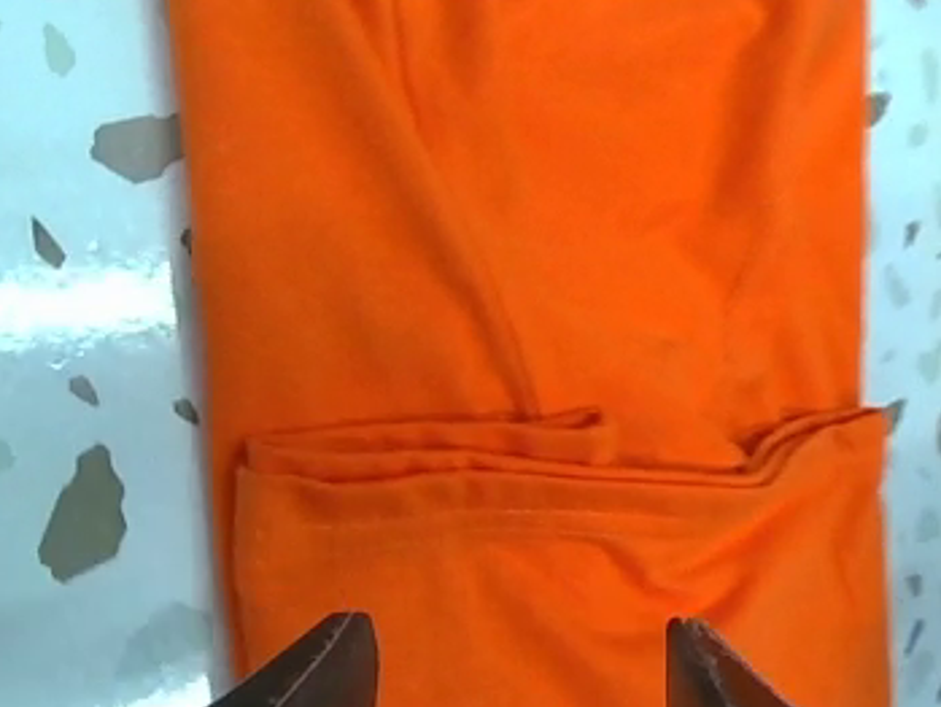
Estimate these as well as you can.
Prompt: Compute the distance from the fingertips to the orange t-shirt @ (519, 66). Report lengths in millimetres.
Response: ~152 mm

